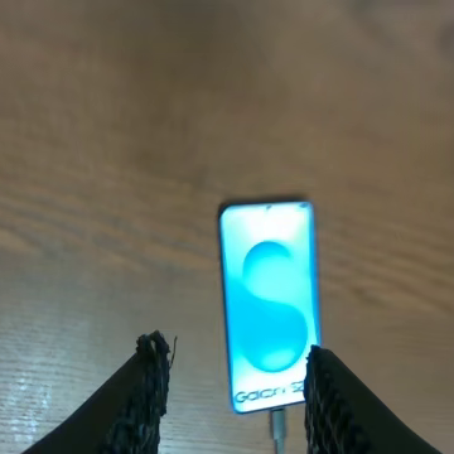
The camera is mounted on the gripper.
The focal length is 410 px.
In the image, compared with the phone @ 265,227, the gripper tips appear lower.
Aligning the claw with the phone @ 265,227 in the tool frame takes 0.9 in right and 2.6 in down.
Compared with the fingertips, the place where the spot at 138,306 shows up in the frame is higher.
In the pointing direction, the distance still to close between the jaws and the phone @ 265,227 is 8.4 in.
